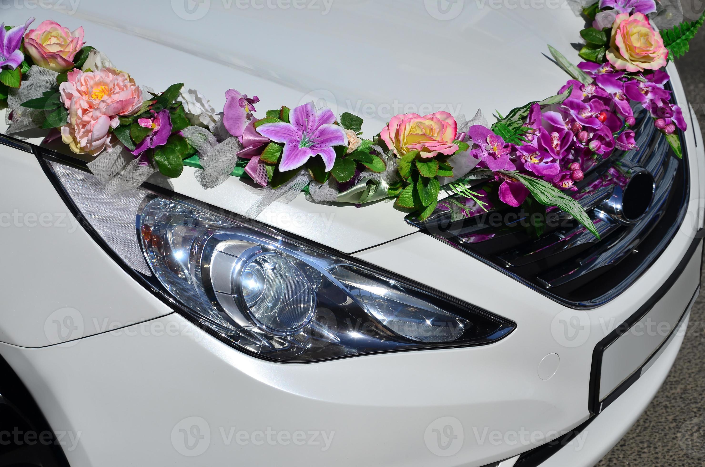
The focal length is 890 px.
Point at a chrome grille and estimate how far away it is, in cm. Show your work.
Location: (568, 240)
Opposite edges: (424, 231), (684, 195)
Span in the image = sqrt((684 - 424)^2 + (231 - 195)^2) = 262 px
Physical span ≈ 44.5 cm
Depth = focal length * physical span / span in the image = 890 * 44.5 / 262 = 151.2 cm
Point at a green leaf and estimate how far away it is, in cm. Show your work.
Location: (554, 198)
Opposite edges: (502, 170), (599, 234)
Span in the image = sqrt((599 - 502)^2 + (234 - 170)^2) = 116 px
Physical span ≈ 17.8 cm
Depth = focal length * physical span / span in the image = 890 * 17.8 / 116 = 136.6 cm
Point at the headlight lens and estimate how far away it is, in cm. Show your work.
Location: (281, 286)
Opposite edges: (55, 173), (489, 342)
Span in the image = sqrt((489 - 55)^2 + (342 - 173)^2) = 466 px
Physical span ≈ 67.1 cm
Depth = focal length * physical span / span in the image = 890 * 67.1 / 466 = 128.2 cm
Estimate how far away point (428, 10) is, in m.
1.786
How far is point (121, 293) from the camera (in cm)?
127.5
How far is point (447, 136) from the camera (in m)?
1.342
